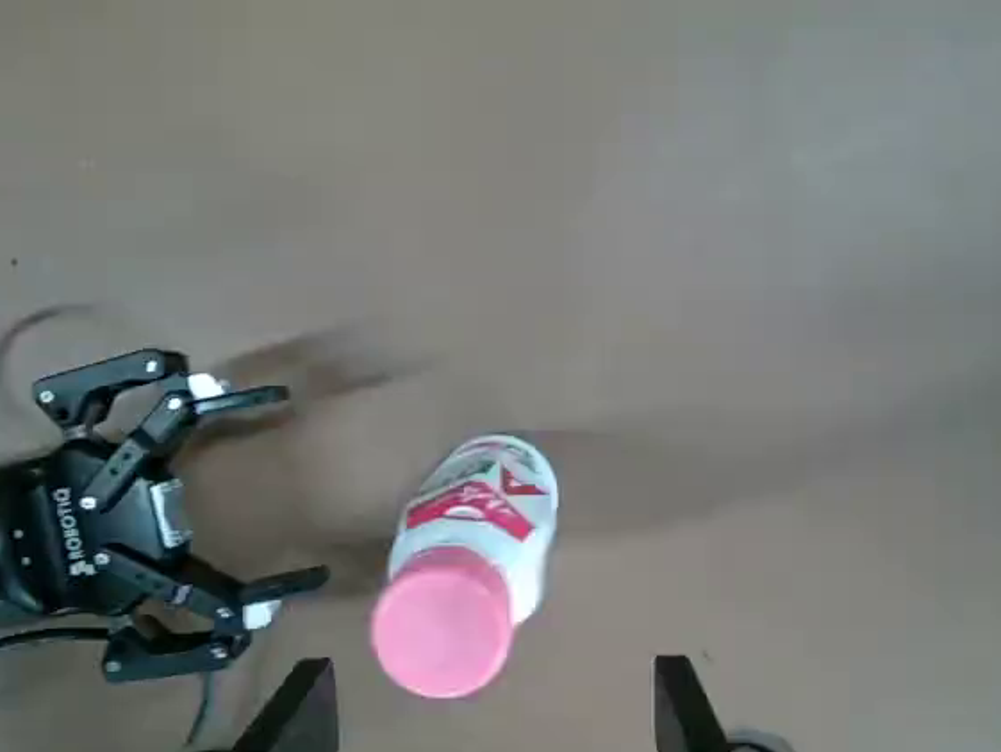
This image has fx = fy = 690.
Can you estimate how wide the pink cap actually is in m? 0.039 m
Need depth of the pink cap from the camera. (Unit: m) 0.190 m
